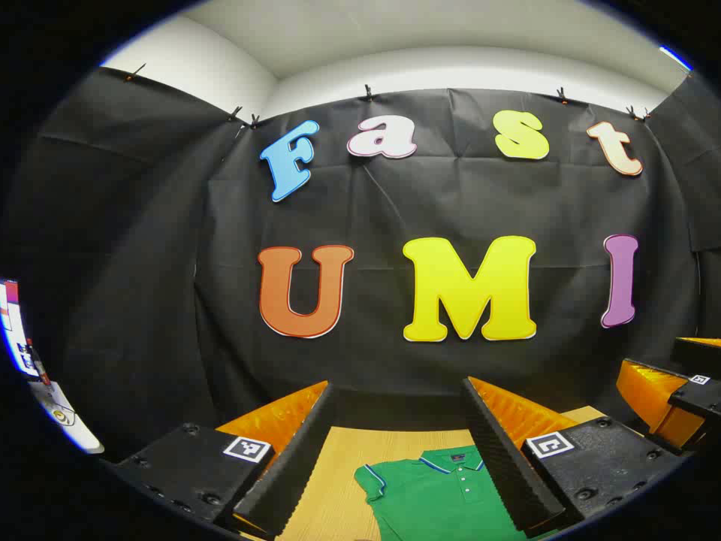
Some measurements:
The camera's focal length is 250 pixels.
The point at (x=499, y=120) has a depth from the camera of 53.4 cm.
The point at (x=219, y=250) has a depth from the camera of 67.8 cm.
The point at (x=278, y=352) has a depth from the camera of 61.3 cm.
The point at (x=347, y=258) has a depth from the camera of 60.9 cm.
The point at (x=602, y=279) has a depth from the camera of 39.5 cm.
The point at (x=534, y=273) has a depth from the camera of 48.6 cm.
